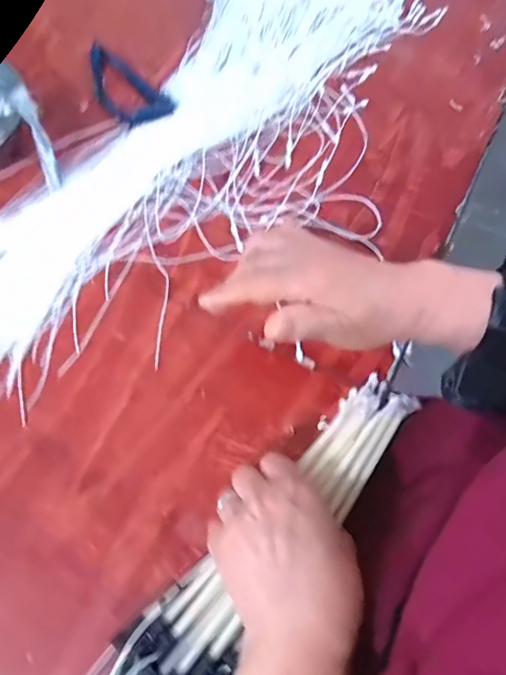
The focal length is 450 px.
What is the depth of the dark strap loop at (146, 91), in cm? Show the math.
Edge pixels: (92, 46), (173, 112)
Real size: about 12.1 cm
Size in the image = sqrt((173 - 92)^2 + (112 - 46)^2) = 104 px
Distance = focal length * real size / size in the image = 450 * 12.1 / 104 = 52.4 cm
